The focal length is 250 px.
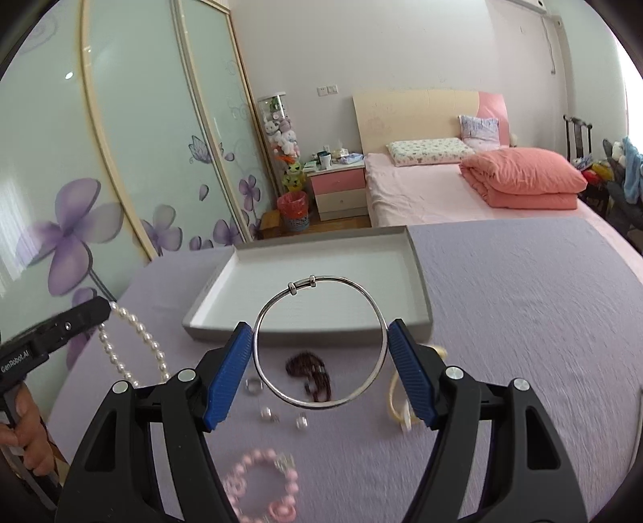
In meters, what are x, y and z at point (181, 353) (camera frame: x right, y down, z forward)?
(-0.205, 0.136, 0.304)

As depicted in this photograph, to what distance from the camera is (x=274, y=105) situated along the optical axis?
1766 mm

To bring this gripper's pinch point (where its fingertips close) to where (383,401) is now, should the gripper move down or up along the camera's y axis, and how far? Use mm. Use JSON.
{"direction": "down", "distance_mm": 100}

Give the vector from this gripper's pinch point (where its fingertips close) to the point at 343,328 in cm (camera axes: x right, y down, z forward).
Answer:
(2.3, 3.4, 12.2)

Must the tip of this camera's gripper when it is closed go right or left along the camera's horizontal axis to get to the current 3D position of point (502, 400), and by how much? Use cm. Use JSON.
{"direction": "right", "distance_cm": 6.0}

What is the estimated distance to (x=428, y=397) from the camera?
64 millimetres

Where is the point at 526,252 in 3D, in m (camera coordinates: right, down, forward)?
(0.351, -0.015, 0.314)

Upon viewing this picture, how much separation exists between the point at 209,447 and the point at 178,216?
1154 millimetres

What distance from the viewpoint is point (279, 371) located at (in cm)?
26.1

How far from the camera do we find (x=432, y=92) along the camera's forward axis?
63.95 inches

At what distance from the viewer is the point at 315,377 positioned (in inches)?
9.48

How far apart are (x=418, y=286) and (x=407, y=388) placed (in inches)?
9.69

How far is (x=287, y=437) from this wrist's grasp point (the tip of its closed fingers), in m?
0.152

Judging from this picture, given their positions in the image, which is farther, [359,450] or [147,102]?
[147,102]

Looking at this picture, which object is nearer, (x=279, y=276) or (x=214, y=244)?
(x=279, y=276)

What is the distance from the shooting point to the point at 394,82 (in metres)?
1.675

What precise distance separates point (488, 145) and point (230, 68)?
2.261 meters

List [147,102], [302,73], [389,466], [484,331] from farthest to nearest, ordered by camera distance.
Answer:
[302,73], [147,102], [484,331], [389,466]

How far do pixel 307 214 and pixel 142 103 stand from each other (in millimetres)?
1527

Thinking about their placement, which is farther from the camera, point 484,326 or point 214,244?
point 214,244

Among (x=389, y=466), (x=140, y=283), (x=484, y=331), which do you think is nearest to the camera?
(x=389, y=466)

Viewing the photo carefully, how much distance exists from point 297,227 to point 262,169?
2.097 feet

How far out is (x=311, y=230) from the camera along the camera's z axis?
2.067 meters

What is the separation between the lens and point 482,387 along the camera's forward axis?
0.065m

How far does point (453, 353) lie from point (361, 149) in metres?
2.167

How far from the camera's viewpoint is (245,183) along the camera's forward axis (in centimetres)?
175.5

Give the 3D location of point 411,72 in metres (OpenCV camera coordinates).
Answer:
(0.789, -1.644, 1.588)
